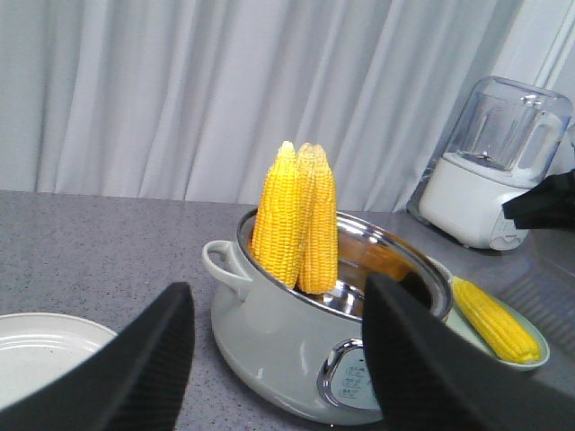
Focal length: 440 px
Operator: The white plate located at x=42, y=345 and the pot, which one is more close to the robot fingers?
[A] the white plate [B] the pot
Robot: [B]
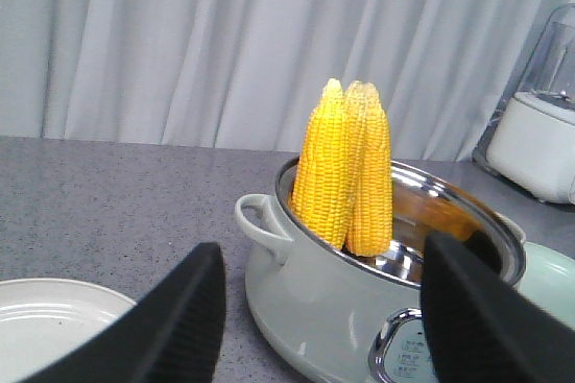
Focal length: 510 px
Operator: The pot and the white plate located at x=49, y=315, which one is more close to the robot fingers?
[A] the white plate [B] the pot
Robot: [B]
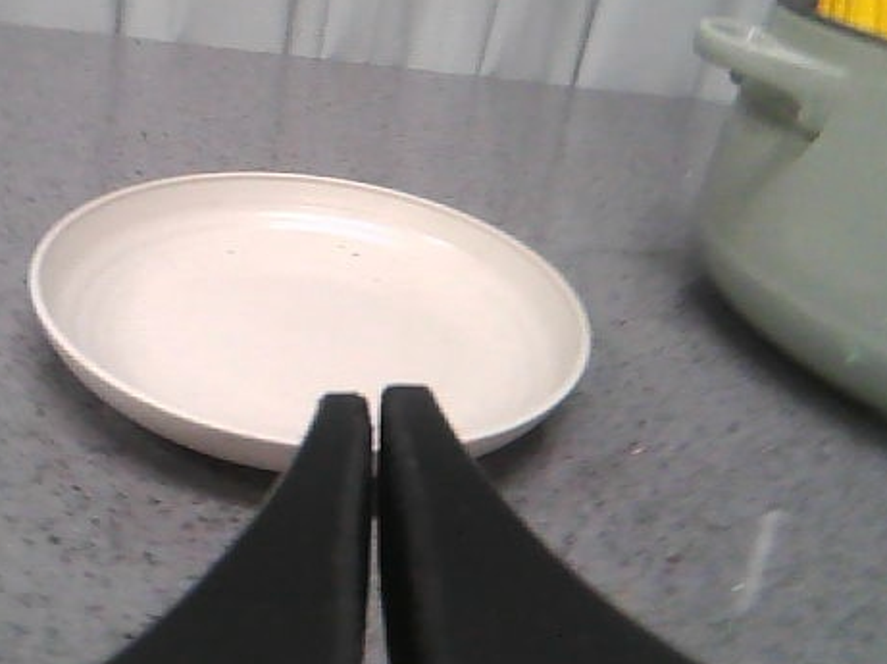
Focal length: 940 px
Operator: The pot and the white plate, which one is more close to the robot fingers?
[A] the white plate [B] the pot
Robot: [A]
